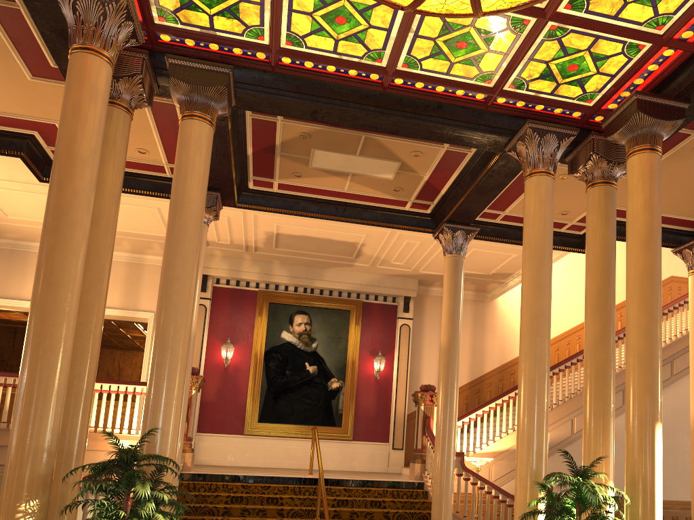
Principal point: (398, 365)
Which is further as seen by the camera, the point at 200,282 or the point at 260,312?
the point at 260,312

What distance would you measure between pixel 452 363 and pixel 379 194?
10.0 feet

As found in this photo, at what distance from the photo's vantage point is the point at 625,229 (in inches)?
408

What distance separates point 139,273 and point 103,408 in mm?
5106

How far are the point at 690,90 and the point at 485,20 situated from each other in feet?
7.65

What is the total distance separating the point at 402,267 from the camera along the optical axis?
13794 mm

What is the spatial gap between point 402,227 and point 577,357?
4.43m

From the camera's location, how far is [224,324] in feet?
45.4

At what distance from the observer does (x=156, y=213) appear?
37.0 feet

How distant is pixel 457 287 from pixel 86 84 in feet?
20.5

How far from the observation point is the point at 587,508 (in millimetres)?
5749

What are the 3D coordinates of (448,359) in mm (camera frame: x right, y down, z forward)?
(908, -83, 9754)

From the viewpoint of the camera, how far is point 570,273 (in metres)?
16.3

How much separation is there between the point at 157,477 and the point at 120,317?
9495mm

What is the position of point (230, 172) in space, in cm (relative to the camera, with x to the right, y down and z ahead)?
(-240, -278, 852)

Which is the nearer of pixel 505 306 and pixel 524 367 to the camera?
pixel 524 367

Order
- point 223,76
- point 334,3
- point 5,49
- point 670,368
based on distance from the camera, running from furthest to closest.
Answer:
point 670,368
point 5,49
point 223,76
point 334,3

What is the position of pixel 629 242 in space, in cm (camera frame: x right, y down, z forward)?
(250, -130, 628)

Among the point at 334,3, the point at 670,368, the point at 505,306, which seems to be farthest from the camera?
the point at 505,306

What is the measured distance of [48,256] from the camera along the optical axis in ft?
15.9

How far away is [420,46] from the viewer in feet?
20.0

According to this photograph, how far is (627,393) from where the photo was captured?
239 inches

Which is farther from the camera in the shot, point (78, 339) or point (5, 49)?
point (5, 49)
